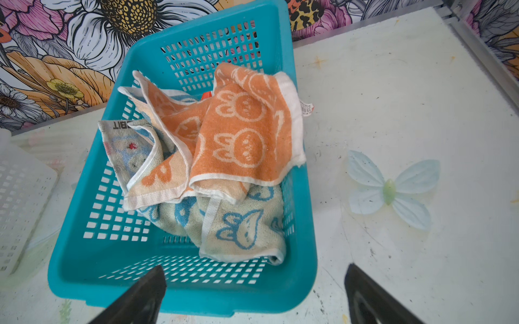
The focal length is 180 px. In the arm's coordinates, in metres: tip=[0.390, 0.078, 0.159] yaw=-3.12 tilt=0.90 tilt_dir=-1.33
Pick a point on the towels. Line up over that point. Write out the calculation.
Towels: pixel (241, 134)
Going straight down, the gripper lands at: (274, 266)
Error right in the picture ≈ -0.037 m
Error up in the picture ≈ 0.138 m
Picture right, in the arm's axes = (cos(yaw), sin(yaw)) = (cos(-3.12), sin(-3.12)) = (-1.000, -0.022)
Picture up, in the arm's axes = (-sin(yaw), cos(yaw)) = (0.022, -1.000)
Move = error right · picture right + error up · picture up = -0.037 · (-1.000, -0.022) + 0.138 · (0.022, -1.000) = (0.040, -0.137) m
New position = tip + move = (0.390, 0.078) + (0.040, -0.137) = (0.430, -0.059) m
Distance to move = √(0.040² + (-0.137)²) = 0.143 m
Lined up to begin with (within 0.02 m)? 0.143 ≥ 0.02, so no
